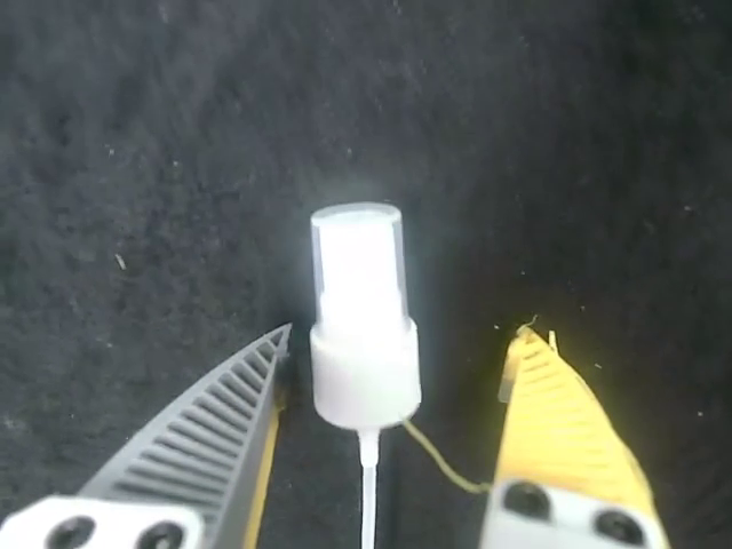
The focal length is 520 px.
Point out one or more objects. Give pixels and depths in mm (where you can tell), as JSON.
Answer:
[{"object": "thin dip tube", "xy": [368, 492], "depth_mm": 134}, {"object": "clear cap", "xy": [360, 331]}]

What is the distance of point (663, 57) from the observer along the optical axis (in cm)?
9.5

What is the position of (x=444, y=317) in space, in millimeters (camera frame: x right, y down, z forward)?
(20, 11, 114)

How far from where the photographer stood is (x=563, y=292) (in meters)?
0.112

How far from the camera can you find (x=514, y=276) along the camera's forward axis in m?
0.110

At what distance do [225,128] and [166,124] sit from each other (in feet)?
0.036

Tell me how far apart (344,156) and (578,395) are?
0.064m

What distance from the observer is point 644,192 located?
0.104m

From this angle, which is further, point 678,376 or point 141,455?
point 678,376

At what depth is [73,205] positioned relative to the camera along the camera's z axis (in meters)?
0.102

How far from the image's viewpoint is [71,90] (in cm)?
9.4

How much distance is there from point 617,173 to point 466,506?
9.1 centimetres

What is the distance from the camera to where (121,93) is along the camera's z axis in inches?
3.71

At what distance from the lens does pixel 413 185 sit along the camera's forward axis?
0.102m

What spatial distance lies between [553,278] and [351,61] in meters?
0.060

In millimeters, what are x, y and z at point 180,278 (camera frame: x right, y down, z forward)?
(-36, 2, 109)

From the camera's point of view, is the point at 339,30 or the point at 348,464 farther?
the point at 348,464

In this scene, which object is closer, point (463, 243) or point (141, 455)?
point (141, 455)
